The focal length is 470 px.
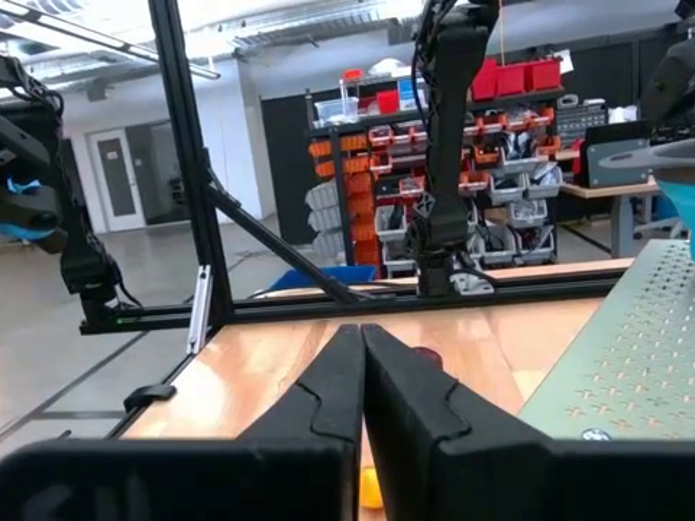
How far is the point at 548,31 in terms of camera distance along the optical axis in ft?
14.350

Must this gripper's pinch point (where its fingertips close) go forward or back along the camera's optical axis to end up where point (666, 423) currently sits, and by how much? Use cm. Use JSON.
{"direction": "forward", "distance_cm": 6.8}

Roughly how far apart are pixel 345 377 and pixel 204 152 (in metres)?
0.708

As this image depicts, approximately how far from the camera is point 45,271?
16.851ft

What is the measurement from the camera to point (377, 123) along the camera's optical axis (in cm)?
262.6

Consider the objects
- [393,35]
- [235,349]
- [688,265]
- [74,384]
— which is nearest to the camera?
[688,265]

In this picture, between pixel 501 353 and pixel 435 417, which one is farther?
pixel 501 353

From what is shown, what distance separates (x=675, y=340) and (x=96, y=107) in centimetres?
580.3

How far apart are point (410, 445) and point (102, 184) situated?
5.801m

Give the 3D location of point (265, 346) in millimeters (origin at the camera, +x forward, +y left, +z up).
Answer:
(677, 120, -126)

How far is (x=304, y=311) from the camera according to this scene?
0.762m

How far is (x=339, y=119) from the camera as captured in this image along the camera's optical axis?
9.120ft

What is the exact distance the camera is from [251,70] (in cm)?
495.4

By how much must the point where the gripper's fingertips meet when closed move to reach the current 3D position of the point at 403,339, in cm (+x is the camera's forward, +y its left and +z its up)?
(53.5, -7.2, -8.8)

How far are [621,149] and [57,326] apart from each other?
3.956m

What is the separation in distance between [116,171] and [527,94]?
4.467m

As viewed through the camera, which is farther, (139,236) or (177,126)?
(139,236)

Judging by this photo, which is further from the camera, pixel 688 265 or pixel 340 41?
pixel 340 41

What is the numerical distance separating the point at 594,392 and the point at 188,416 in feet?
1.416

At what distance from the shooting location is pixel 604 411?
189 millimetres

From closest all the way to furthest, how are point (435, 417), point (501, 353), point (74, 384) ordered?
1. point (435, 417)
2. point (501, 353)
3. point (74, 384)

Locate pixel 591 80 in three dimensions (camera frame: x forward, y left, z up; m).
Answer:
(4.246, -2.119, 1.575)

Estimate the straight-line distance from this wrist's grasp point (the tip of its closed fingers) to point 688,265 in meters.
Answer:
0.323

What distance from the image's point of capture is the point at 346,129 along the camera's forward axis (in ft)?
8.733

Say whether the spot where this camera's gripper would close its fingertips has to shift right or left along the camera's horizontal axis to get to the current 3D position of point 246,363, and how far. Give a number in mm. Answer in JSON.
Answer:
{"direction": "left", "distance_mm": 138}

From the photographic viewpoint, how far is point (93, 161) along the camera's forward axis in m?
5.038

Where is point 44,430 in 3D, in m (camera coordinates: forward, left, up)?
(2.086, 1.432, -0.803)
